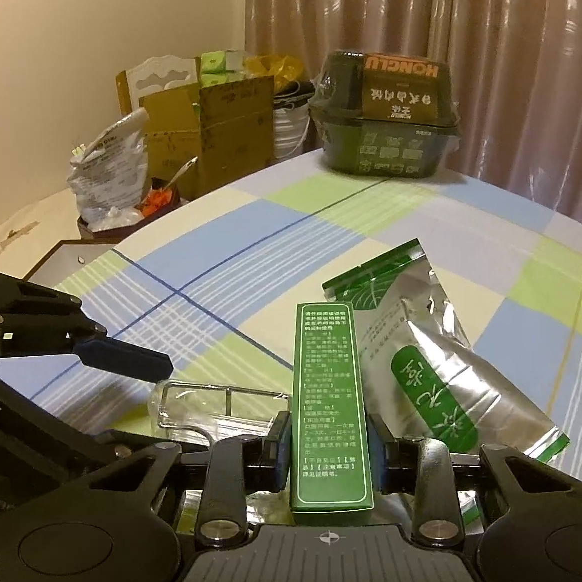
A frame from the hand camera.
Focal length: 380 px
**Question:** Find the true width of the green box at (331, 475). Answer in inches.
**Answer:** 1.0 in

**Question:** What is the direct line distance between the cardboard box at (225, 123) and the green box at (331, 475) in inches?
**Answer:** 44.9 in

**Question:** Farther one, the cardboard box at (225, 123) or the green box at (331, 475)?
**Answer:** The cardboard box

